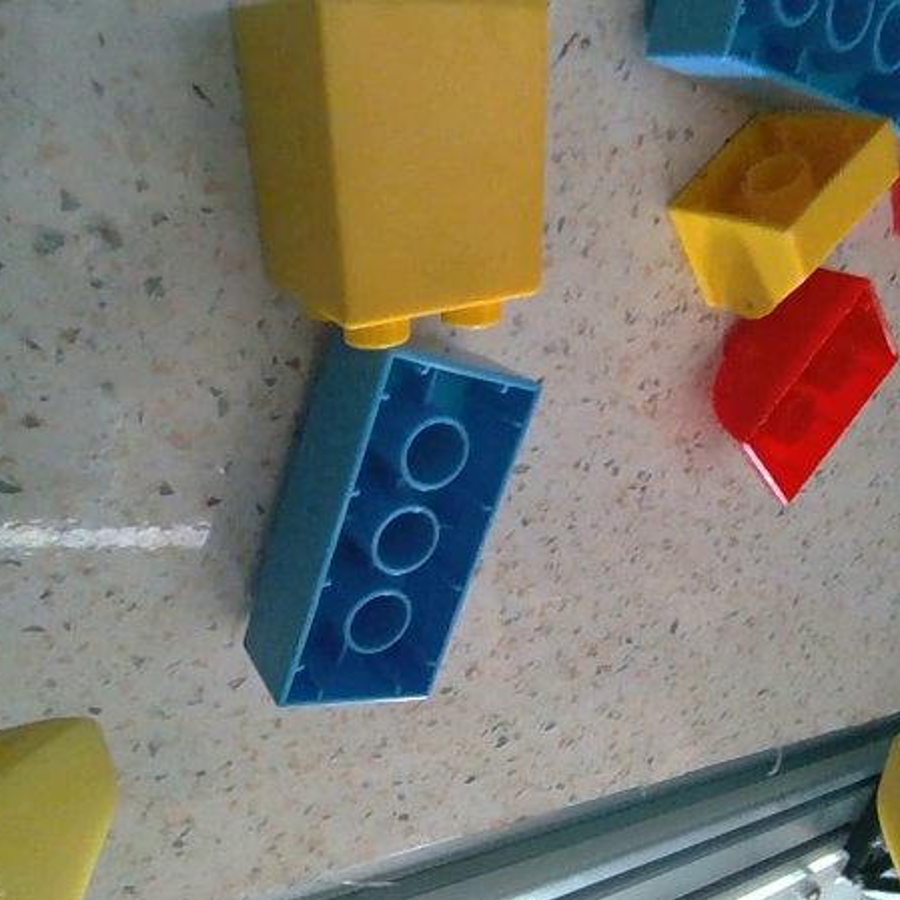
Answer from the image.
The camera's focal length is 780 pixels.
> Switching this landscape shot to portrait by rotating it 90 degrees to the right, is the small red lego at (806, 365) above or below the yellow lego at (395, 111)?
Below.
> So that the arms' paths don't cross, which object should the left-hand arm in the image handle, the yellow lego at (395, 111) or the small red lego at (806, 365)?
The yellow lego.
